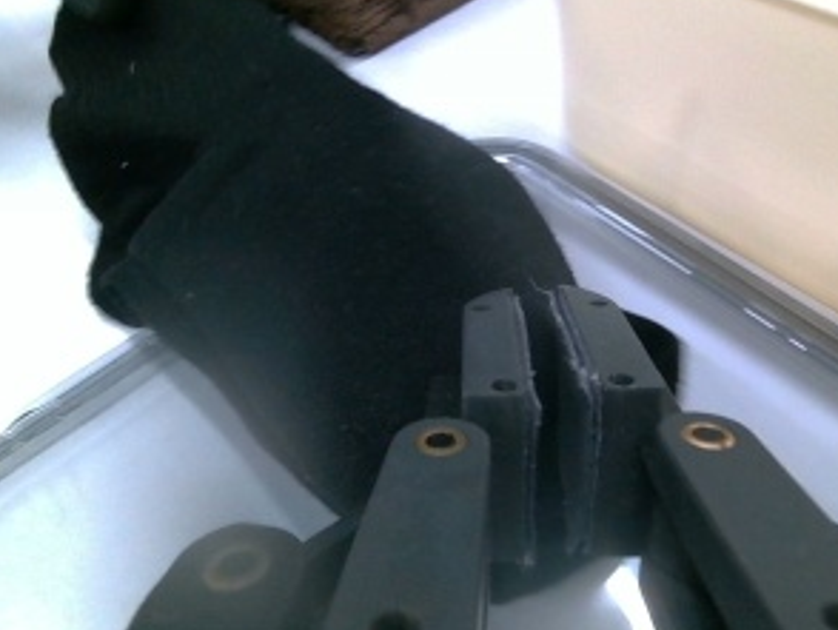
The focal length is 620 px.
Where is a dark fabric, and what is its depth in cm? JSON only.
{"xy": [312, 223], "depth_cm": 14.7}
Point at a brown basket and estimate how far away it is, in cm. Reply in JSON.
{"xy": [363, 4], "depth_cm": 23.0}
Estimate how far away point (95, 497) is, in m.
0.141
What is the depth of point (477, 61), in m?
0.239
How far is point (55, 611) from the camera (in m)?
0.128
